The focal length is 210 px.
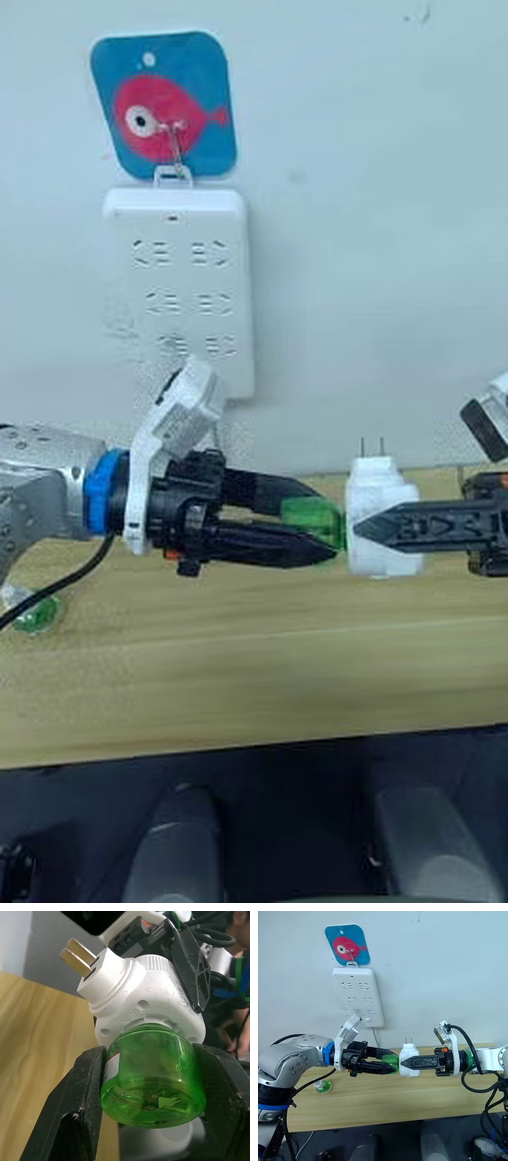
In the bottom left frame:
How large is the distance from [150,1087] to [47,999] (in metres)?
0.475

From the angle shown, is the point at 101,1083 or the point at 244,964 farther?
the point at 244,964

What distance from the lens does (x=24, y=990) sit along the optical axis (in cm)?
47.6

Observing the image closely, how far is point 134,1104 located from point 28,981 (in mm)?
514

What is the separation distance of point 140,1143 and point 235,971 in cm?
36.8

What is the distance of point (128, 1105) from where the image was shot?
0.260ft

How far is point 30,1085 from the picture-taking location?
323 mm

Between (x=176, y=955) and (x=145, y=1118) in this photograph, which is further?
(x=176, y=955)

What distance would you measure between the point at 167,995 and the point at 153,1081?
0.043 meters

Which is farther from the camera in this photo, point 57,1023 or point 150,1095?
point 57,1023

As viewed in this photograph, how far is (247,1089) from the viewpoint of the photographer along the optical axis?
2.36 inches

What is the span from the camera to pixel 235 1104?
6.0 cm

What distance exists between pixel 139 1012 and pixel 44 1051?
1.060 feet

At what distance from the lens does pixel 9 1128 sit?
0.270 m

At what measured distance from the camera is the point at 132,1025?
102mm

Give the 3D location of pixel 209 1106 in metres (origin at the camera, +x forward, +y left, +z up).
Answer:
(0.075, -0.031, -0.026)

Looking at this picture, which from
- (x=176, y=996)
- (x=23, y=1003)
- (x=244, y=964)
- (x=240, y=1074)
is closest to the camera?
(x=240, y=1074)

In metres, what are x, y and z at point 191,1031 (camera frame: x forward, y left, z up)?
(0.106, -0.034, 0.002)

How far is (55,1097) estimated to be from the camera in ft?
0.211

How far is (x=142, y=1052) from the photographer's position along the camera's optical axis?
0.076 m

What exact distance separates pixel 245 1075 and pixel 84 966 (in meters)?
0.086

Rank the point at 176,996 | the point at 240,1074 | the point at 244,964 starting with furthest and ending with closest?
the point at 244,964 → the point at 176,996 → the point at 240,1074

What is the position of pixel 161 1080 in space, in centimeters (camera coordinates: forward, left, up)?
(6.9, -1.2, -1.5)
